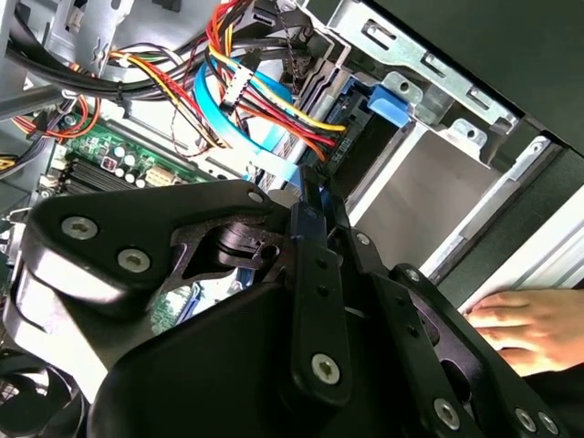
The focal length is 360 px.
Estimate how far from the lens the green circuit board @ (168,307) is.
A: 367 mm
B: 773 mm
A
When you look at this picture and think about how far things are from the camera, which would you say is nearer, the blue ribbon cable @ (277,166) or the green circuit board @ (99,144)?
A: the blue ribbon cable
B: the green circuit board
A
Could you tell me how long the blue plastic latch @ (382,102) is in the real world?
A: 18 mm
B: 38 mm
A
